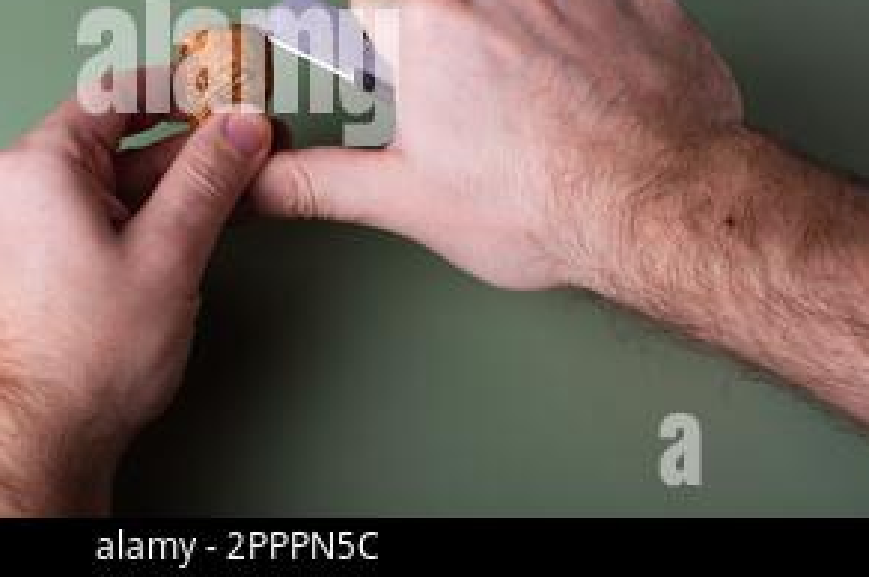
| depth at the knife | 0.653 m |
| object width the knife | 0.020 m |
